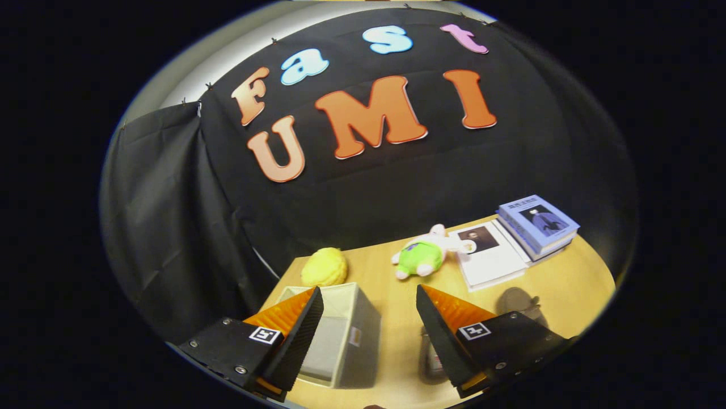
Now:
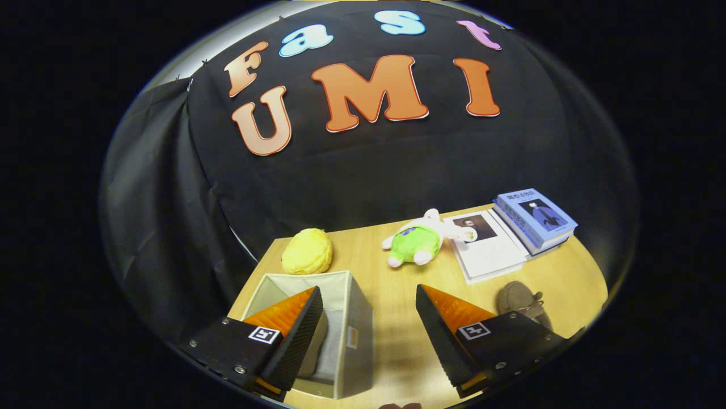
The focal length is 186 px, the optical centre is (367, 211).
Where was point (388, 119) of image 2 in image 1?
[390, 142]
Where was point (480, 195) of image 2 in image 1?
[485, 206]
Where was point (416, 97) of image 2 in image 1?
[413, 118]
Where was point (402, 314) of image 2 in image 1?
[407, 321]
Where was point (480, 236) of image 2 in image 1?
[479, 247]
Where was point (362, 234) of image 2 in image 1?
[375, 251]
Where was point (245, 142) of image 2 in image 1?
[262, 170]
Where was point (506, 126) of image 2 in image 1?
[504, 136]
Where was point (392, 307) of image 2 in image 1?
[399, 315]
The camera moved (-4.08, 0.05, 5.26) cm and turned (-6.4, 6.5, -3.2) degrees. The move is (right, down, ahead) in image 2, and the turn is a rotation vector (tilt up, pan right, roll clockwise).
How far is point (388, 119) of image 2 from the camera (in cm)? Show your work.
In image 1: (390, 142)
Lens distortion: too large to triangulate
Depth by eye ≈ 55.6 cm
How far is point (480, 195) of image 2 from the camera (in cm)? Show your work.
In image 1: (485, 206)
Lens distortion: too large to triangulate
Depth by eye ≈ 66.8 cm
